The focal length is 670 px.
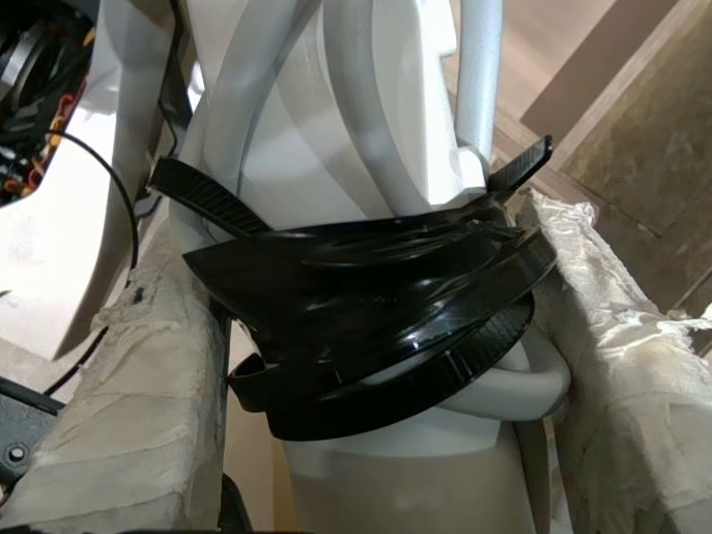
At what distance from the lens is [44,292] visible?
88.2cm

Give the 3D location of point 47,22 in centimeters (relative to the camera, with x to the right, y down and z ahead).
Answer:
(-35.4, -28.0, 74.9)

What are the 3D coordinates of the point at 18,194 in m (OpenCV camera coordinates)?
(-0.430, -0.092, 0.834)

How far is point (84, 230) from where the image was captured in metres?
0.86

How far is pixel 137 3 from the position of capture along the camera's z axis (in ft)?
2.36

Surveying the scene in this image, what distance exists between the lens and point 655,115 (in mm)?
824

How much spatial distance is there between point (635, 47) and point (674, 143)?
13.5 centimetres

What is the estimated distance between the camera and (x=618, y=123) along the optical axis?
88.5 cm

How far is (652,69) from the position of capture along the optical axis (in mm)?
867

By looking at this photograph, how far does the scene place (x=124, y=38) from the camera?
0.73 metres

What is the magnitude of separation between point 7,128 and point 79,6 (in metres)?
0.20

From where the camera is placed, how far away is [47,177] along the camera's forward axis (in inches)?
32.76

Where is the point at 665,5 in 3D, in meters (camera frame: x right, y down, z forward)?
(0.314, -0.266, 0.694)

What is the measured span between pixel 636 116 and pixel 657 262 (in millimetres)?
239

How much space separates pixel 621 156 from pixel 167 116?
22.03 inches

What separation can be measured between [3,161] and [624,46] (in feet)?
2.45

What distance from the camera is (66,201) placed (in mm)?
845

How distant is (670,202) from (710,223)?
0.219ft
